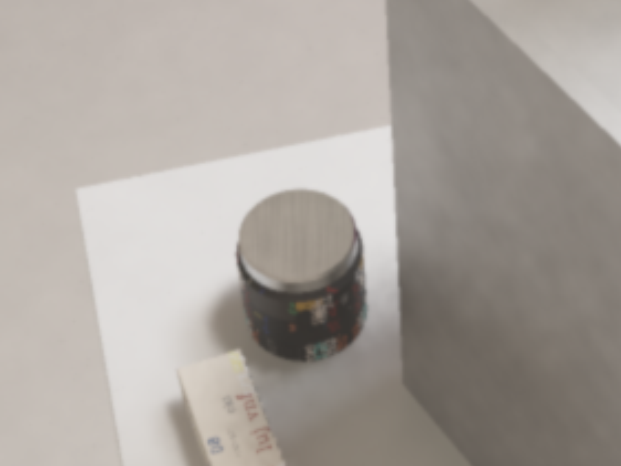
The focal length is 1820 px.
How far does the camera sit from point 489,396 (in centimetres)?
112.6

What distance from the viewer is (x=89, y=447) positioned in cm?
198.5

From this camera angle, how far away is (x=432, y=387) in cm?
121.4

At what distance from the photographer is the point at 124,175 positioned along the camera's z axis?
7.288 ft

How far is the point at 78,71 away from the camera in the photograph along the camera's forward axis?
2333 mm

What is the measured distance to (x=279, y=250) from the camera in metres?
1.222

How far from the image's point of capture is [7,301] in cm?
211.5

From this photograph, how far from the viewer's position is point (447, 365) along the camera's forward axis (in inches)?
45.90

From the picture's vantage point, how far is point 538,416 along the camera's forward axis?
3.513 ft
